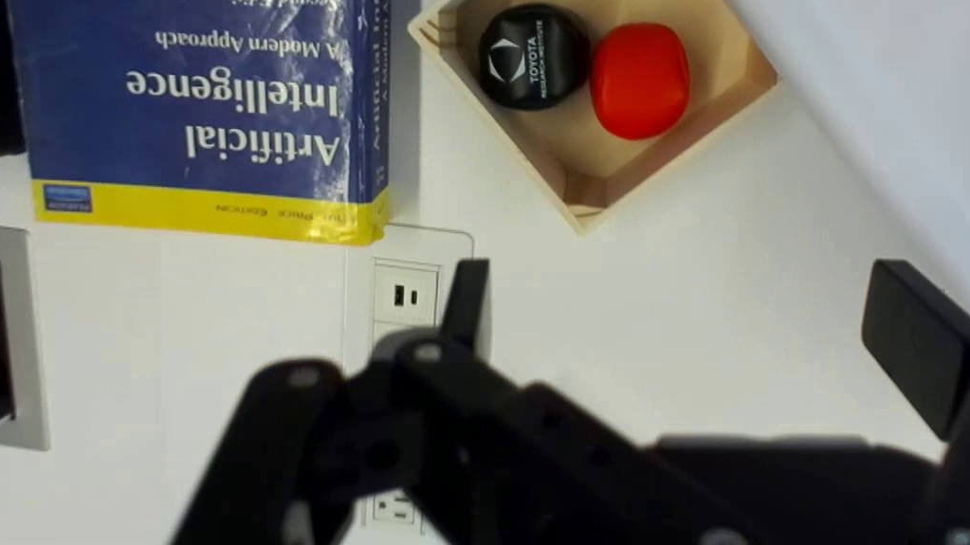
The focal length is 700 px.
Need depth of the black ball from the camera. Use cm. 31.6 cm.
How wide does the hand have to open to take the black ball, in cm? 5.1 cm.
